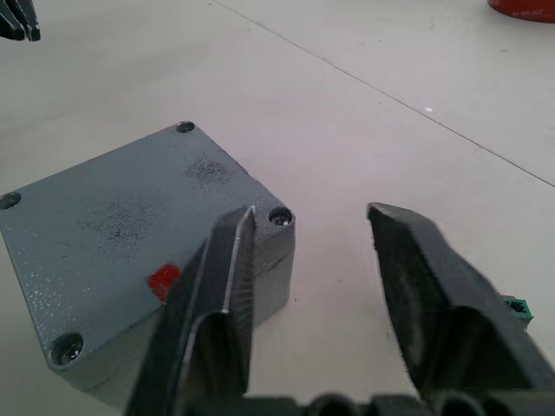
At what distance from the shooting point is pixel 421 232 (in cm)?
7.4

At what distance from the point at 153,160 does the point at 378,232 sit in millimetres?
90

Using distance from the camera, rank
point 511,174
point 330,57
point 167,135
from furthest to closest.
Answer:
point 330,57, point 511,174, point 167,135

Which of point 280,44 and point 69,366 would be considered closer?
point 69,366

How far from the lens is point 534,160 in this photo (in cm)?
22.2

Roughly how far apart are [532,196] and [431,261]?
0.589 feet

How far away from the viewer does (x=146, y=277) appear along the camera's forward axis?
9.8cm

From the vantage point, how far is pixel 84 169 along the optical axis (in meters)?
0.129

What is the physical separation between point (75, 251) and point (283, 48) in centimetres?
28.9

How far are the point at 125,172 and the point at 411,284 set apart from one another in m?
0.107

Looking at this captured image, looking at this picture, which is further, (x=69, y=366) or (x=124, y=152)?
(x=124, y=152)

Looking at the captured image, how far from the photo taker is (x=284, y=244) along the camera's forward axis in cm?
11.6

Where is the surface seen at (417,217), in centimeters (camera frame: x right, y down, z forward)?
(3.4, 0.3, 8.2)

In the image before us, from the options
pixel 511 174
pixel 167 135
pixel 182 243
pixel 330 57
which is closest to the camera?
pixel 182 243

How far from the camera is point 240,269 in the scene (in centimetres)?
7.6

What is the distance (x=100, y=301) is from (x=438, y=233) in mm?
89

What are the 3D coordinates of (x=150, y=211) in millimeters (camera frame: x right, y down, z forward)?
(-43, 2, 116)

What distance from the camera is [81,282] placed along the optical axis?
0.319 feet

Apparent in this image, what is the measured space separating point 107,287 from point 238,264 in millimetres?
46

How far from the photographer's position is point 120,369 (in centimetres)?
9.7

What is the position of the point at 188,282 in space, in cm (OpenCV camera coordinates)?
(-1.8, 1.6, 6.8)

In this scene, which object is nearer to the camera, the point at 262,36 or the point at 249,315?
the point at 249,315

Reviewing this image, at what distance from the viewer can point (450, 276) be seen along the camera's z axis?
0.063 metres
